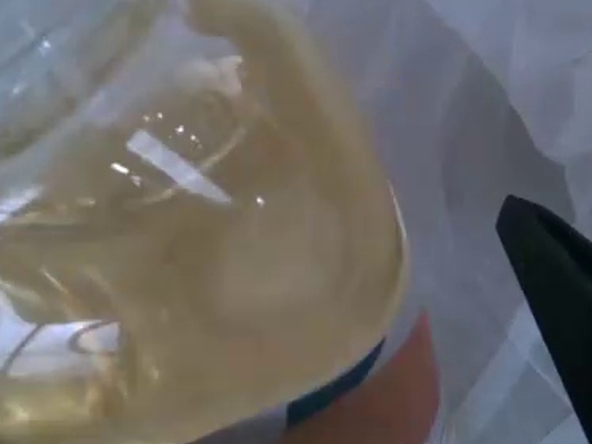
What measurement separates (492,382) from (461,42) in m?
0.121

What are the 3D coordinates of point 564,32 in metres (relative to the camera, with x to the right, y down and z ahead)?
(0.081, -0.058, 0.167)

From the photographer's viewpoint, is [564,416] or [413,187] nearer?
[564,416]

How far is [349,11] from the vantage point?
0.578 ft

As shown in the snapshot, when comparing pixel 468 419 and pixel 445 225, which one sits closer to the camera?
pixel 468 419

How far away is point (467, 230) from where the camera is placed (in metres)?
0.187

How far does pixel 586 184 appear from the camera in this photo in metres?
0.177

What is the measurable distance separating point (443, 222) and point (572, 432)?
76mm

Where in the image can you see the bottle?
(159,278)

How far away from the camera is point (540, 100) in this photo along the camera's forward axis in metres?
0.186

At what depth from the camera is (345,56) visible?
187 mm

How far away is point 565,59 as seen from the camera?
6.82 inches

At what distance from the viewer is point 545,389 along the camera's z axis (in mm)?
155

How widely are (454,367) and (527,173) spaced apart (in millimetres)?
72

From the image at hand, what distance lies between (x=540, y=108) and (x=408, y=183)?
0.050 metres

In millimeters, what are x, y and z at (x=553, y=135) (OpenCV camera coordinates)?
(86, -29, 185)

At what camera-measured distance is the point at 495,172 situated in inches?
7.54
